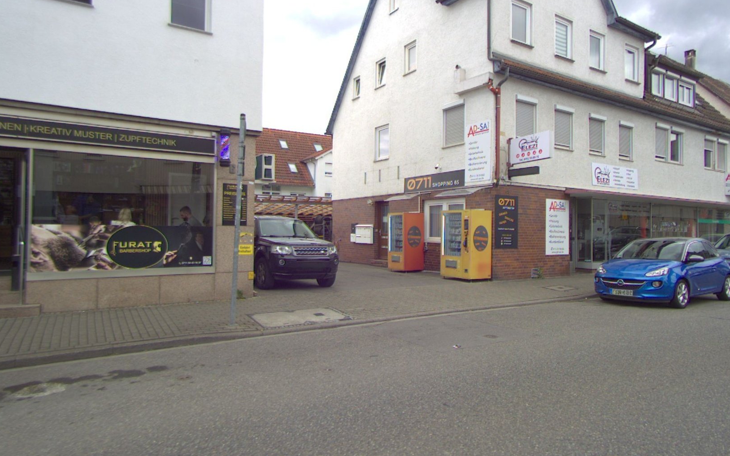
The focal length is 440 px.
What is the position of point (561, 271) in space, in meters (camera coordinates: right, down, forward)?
(6.38, 1.37, 14.62)

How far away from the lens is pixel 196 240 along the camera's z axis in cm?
834

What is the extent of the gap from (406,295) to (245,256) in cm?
353

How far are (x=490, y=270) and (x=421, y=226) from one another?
3.27 metres

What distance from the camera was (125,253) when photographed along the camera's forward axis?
7.69 meters

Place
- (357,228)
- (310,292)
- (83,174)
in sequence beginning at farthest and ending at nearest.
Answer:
1. (357,228)
2. (83,174)
3. (310,292)

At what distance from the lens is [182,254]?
322 inches

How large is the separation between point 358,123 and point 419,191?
17.0ft

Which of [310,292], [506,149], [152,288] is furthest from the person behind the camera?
[506,149]

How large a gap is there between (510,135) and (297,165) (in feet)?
99.5

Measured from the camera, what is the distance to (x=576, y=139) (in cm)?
1510

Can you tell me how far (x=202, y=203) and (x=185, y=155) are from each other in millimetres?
2287

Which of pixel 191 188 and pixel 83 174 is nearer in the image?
pixel 191 188

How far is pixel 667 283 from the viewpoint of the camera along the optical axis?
31.1 ft

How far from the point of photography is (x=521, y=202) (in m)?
13.6

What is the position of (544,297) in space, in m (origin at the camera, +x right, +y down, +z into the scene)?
(4.15, 1.54, 10.42)

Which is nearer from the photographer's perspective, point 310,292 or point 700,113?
point 310,292

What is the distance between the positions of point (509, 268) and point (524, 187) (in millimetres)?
2455

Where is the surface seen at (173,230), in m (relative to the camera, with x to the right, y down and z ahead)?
(-3.57, 0.05, 8.13)

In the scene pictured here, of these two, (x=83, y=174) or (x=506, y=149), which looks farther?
(x=506, y=149)

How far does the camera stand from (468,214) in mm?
12387

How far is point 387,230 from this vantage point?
51.0 feet

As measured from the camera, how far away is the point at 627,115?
55.4 ft
